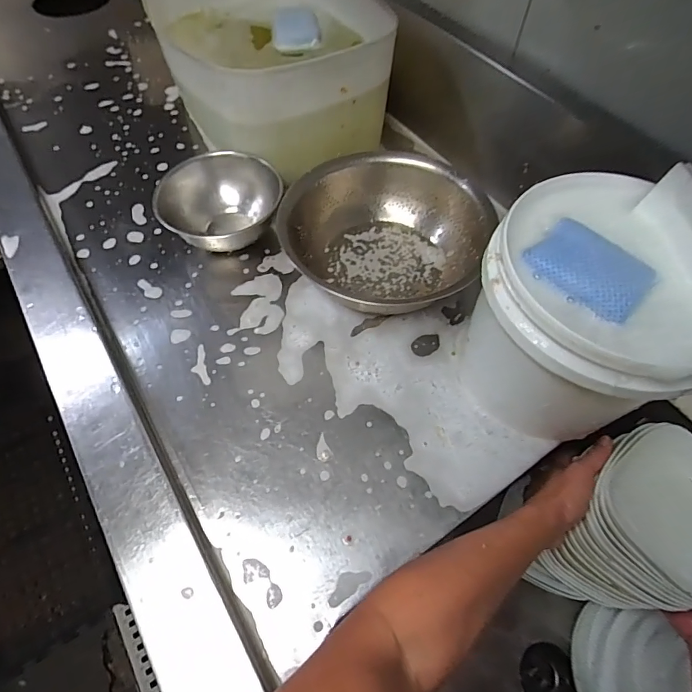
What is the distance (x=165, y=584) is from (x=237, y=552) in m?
0.069

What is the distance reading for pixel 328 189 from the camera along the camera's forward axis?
61.3 centimetres

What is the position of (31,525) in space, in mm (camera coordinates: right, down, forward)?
(-877, 499, 1211)

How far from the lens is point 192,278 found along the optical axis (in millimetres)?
604

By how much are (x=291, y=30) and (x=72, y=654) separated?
4.725 ft

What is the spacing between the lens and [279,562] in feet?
1.407

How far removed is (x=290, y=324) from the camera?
57.0cm

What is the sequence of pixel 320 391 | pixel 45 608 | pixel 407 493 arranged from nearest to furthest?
pixel 407 493 < pixel 320 391 < pixel 45 608

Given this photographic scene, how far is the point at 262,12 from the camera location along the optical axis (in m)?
0.738

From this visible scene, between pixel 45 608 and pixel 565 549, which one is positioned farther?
pixel 45 608

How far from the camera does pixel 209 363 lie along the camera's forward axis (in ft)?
1.780

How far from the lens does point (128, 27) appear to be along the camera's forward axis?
3.143 feet

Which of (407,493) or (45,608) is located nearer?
(407,493)

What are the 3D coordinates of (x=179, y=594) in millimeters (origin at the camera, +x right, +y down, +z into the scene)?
(-149, 223, 391)

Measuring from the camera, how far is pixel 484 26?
0.619 m

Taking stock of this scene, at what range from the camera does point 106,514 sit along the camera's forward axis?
42.8cm

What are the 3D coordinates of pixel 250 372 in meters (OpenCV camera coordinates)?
(-0.118, 0.033, 0.538)

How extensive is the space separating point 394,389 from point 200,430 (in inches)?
9.05

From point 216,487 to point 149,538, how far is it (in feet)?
0.252

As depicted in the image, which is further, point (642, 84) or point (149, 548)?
point (642, 84)

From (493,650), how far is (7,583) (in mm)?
1215

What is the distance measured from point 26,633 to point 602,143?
1.612 m

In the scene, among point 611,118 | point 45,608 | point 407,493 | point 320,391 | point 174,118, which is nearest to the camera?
point 407,493
